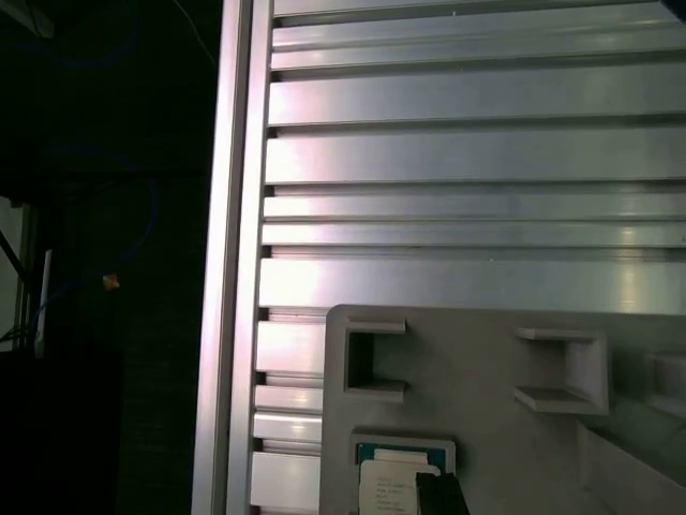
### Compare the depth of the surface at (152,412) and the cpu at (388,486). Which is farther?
the surface at (152,412)

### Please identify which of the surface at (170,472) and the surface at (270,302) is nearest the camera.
the surface at (270,302)

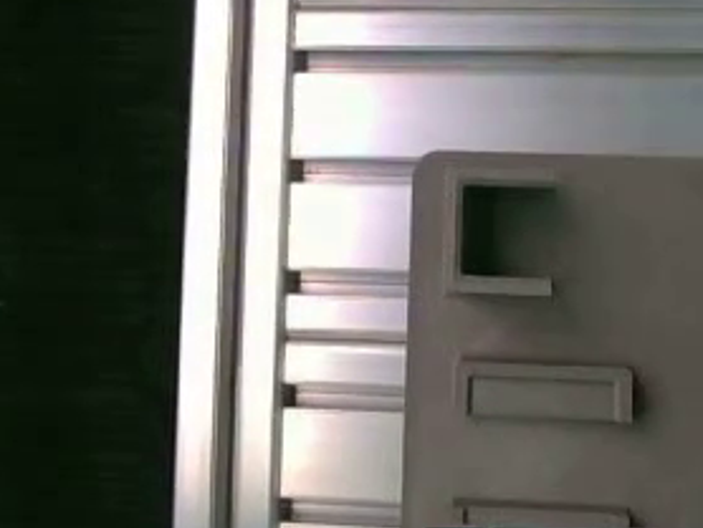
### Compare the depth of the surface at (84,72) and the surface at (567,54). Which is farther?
the surface at (84,72)

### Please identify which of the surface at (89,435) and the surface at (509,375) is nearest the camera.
the surface at (509,375)

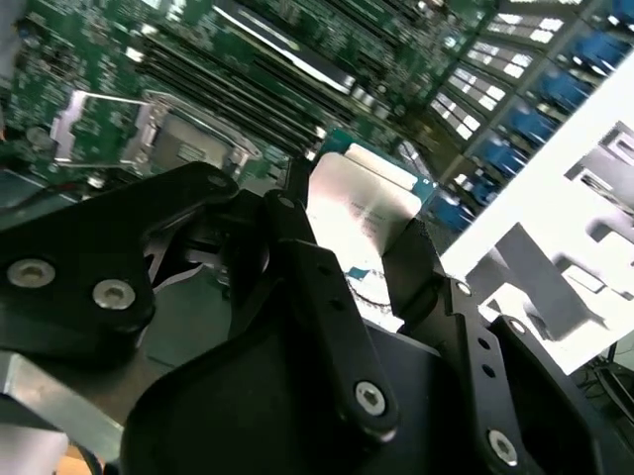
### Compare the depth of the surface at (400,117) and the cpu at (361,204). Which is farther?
the surface at (400,117)

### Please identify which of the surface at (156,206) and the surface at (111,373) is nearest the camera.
the surface at (111,373)

